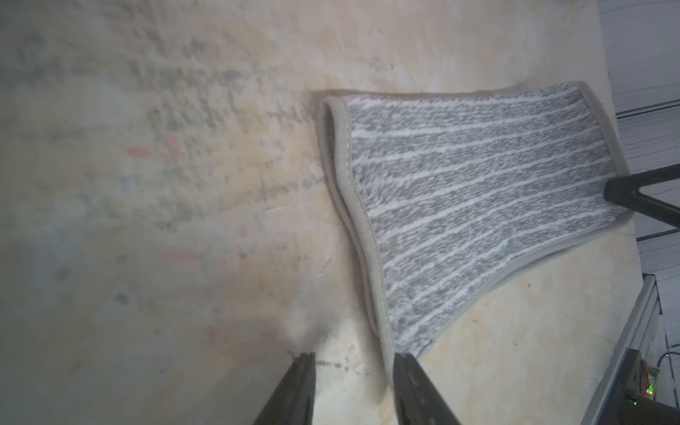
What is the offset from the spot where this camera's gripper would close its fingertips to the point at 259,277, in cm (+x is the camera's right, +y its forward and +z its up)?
(-3.5, 0.2, 2.8)

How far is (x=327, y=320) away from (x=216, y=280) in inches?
2.00

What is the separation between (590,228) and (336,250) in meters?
0.21

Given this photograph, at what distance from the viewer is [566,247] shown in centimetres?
18.6

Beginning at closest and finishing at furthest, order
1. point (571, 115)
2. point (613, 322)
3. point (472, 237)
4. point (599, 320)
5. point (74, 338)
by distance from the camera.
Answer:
point (74, 338), point (472, 237), point (571, 115), point (599, 320), point (613, 322)

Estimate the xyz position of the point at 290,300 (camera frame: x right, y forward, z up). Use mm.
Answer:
(-24, 103, -33)

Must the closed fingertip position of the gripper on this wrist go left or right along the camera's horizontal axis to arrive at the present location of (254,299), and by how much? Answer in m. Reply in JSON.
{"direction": "left", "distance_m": 0.036}

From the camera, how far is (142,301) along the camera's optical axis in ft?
0.26

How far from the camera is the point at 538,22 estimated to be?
0.25m

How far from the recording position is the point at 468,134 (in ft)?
0.53

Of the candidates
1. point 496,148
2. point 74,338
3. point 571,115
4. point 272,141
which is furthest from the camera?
point 571,115

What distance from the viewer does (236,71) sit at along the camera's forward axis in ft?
0.32

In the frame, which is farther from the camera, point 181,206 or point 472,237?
point 472,237

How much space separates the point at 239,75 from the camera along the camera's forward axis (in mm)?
98

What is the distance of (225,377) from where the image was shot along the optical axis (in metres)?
0.09

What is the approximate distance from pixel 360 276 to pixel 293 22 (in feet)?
0.39

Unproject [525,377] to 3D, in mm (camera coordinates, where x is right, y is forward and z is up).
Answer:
(152, 199, -124)

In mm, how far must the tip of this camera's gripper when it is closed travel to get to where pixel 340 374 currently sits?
26

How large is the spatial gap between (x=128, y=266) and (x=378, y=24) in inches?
6.36

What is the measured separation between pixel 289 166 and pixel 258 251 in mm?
37

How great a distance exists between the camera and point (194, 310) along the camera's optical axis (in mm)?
86

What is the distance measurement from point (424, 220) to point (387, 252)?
0.03 m

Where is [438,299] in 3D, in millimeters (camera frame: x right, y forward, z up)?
(52, 133, -42)

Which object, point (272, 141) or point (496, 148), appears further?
point (496, 148)

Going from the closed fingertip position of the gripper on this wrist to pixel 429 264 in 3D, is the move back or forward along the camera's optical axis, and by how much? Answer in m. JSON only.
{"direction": "forward", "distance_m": 0.036}

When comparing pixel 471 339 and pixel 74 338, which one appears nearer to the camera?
pixel 74 338

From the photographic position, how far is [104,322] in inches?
2.90
